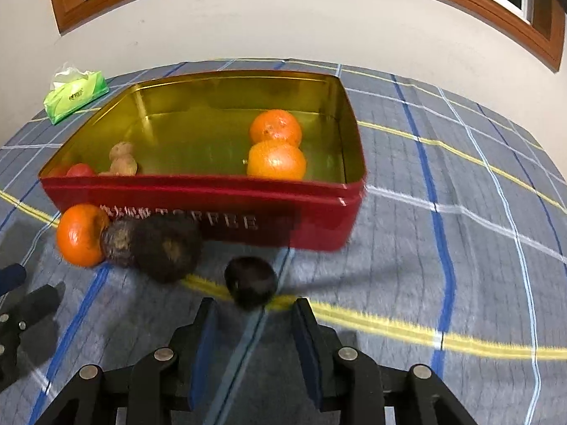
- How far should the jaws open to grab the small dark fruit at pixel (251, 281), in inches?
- about 1.0in
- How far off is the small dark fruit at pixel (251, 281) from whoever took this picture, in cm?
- about 11.9cm
